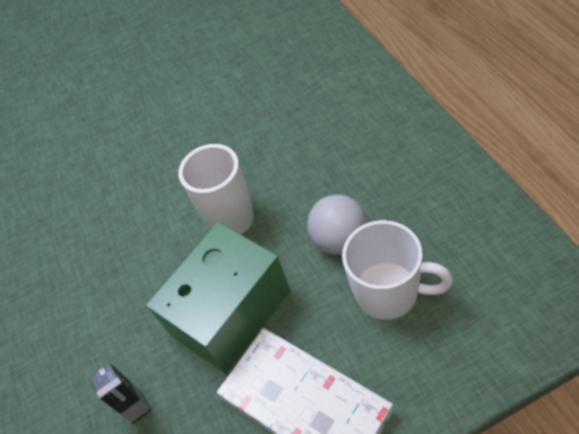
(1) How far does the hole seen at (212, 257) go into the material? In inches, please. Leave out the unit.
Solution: 0.2
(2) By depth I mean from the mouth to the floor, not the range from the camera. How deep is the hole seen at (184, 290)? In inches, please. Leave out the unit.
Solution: 0.6
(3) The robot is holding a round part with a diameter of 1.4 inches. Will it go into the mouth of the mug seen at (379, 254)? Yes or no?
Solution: yes
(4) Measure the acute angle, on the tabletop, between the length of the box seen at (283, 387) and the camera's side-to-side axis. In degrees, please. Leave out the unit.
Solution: 35
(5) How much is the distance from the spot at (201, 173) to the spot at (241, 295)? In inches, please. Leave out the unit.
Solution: 7.1
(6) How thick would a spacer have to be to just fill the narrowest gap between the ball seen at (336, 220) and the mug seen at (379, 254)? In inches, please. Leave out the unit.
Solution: 0.5
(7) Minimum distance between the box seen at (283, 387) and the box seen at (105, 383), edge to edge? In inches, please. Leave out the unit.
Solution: 2.9
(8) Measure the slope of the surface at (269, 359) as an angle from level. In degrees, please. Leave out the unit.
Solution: 0
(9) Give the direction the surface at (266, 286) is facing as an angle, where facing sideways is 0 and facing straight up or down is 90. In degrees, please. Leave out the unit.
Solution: 0
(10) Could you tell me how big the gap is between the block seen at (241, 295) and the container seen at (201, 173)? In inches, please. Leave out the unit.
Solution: 1.0
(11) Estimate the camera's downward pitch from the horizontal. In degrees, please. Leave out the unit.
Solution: 55
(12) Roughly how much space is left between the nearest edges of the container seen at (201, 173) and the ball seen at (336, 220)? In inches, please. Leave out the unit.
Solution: 3.0
